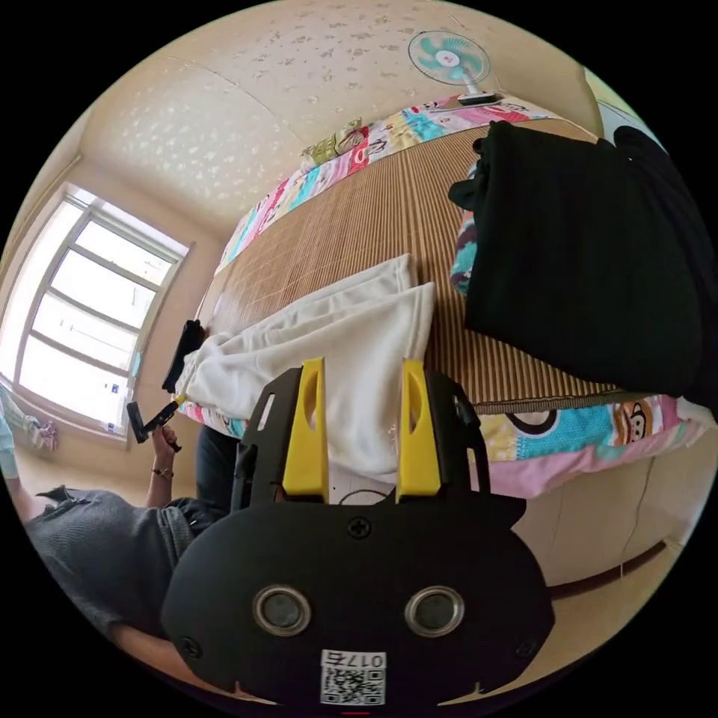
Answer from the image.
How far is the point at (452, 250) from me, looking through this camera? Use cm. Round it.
30 cm
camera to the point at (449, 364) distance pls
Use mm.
258 mm
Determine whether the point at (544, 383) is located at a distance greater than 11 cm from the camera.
yes
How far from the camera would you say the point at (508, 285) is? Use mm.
134 mm
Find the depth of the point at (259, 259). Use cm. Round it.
78 cm
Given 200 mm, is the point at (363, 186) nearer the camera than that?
no
